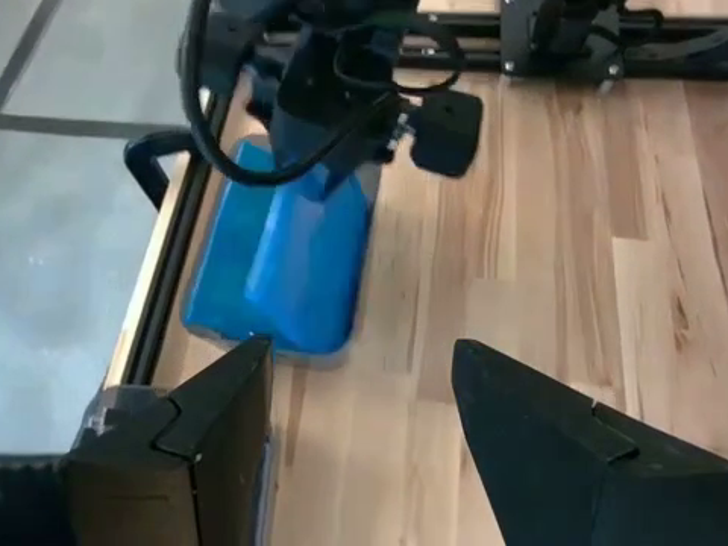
Point column 712, row 446 appears at a camera distance of 40.6 cm.
The distance from the camera to point column 561, row 454 is 7.1 cm.
From the camera's viewpoint, the closer of point column 141, row 316 and point column 114, row 153 is point column 141, row 316.
Point column 337, row 308 sits 42.7 cm from the camera.
Measured from the camera, the closer of point column 96, row 322 and point column 185, row 294 is point column 185, row 294.
The 3D distance between point column 96, row 322 and point column 561, row 454 comes to 162.1 cm.
Straight-line distance, point column 141, row 316 to point column 185, row 294: 4.6 cm.
